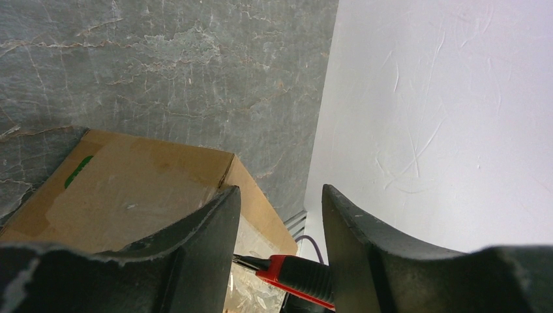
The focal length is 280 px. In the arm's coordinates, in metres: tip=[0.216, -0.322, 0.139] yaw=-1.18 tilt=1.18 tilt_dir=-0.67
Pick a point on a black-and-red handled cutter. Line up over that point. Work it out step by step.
Black-and-red handled cutter: pixel (293, 273)
Where the gripper would land: (243, 184)
Offset right in the image ≈ -0.023 m (measured in the arm's xy plane; from this camera angle, the point appears right of the landing spot)
Offset up in the image ≈ -0.029 m
Image right, in the arm's axes = (cos(yaw), sin(yaw)) = (cos(-1.18), sin(-1.18)) = (0.381, -0.925)
Image up, in the arm's axes = (-sin(yaw), cos(yaw)) = (0.925, 0.381)
Move = offset right · image right + offset up · image up = -0.023 · (0.381, -0.925) + (-0.029) · (0.925, 0.381) = (-0.036, 0.010) m
Target = tip + move = (0.216, -0.322) + (-0.036, 0.010) = (0.180, -0.312) m
Distance to move = √((-0.036)² + 0.010²) = 0.037 m
Already lined up (within 0.02 m)? 0.037 ≥ 0.02, so no
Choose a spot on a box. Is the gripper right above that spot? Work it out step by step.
Box: pixel (129, 182)
Where the gripper would land: (243, 184)
Offset right in the image ≈ -0.032 m
Offset up in the image ≈ 0.004 m
Image right, in the arm's axes = (cos(yaw), sin(yaw)) = (cos(-1.18), sin(-1.18)) = (0.381, -0.925)
Image up, in the arm's axes = (-sin(yaw), cos(yaw)) = (0.925, 0.381)
Move = offset right · image right + offset up · image up = -0.032 · (0.381, -0.925) + 0.004 · (0.925, 0.381) = (-0.008, 0.031) m
Target = tip + move = (0.216, -0.322) + (-0.008, 0.031) = (0.208, -0.291) m
Distance to move = √((-0.008)² + 0.031²) = 0.032 m
Lined up (within 0.02 m)? 0.032 ≥ 0.02, so no
